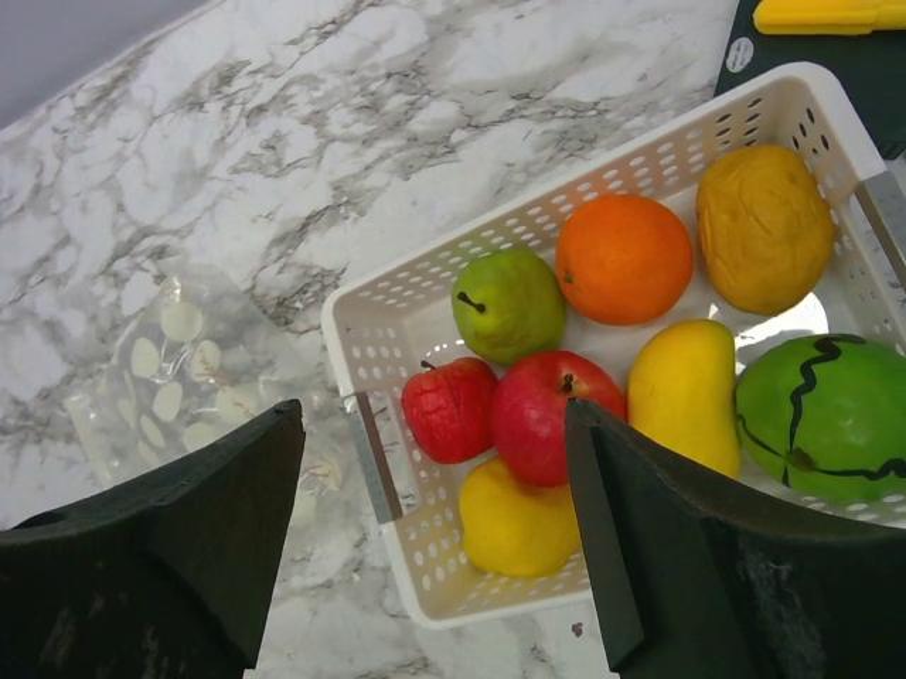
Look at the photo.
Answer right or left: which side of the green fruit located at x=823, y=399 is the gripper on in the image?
left
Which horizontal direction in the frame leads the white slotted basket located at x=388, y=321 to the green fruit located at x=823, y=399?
right
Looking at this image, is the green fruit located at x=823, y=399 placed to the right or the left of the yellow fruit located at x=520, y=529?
right
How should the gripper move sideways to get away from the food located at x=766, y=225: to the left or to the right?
left
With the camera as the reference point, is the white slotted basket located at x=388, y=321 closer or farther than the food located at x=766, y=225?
farther
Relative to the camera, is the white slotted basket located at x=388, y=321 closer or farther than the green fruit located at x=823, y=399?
farther
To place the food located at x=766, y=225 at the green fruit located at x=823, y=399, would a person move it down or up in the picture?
down
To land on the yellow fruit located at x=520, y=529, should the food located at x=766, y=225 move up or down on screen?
down
